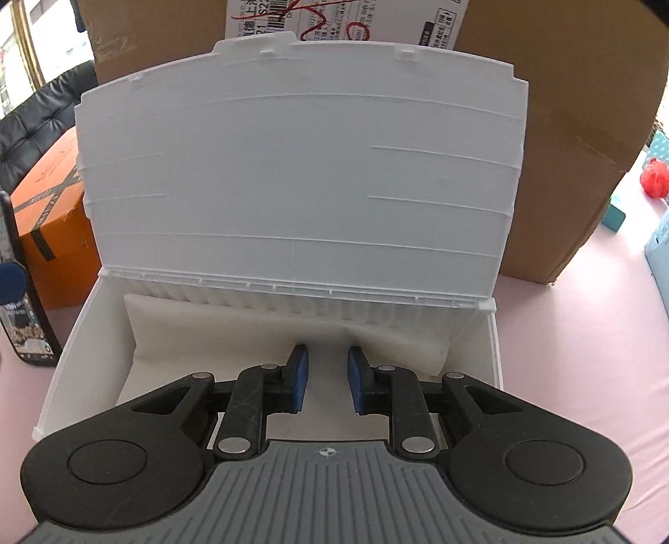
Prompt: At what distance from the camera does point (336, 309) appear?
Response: 5.5 inches

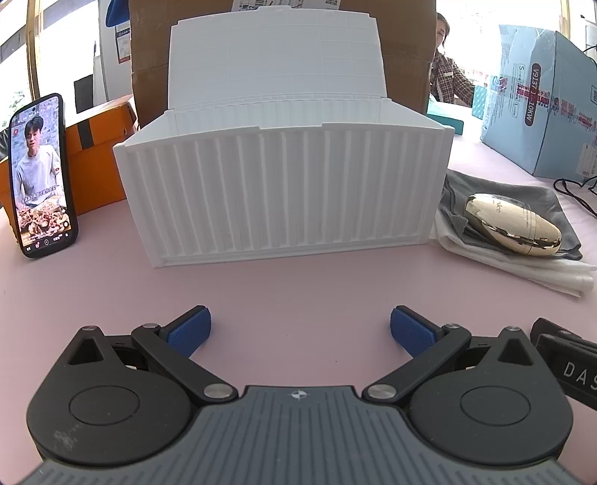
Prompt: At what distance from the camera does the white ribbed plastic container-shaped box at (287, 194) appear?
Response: 6.7 inches

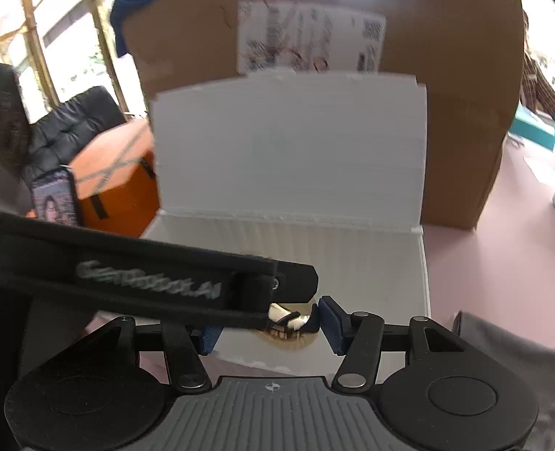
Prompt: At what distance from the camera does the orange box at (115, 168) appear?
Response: 11.5 inches

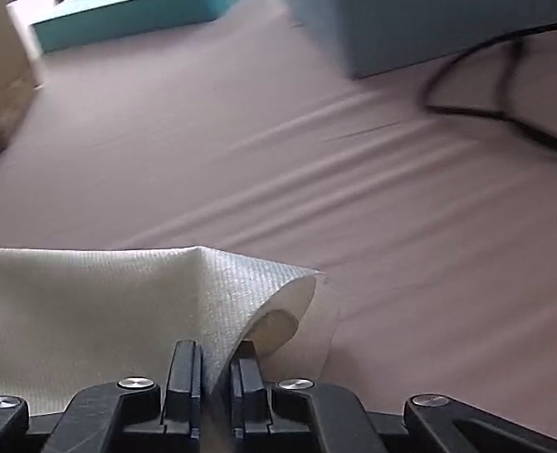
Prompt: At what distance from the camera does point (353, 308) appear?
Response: 8.0 inches

